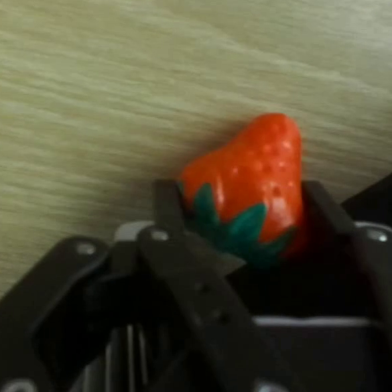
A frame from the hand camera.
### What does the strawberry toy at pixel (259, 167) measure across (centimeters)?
3.5 cm.

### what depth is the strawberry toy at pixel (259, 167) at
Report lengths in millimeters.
147 mm.

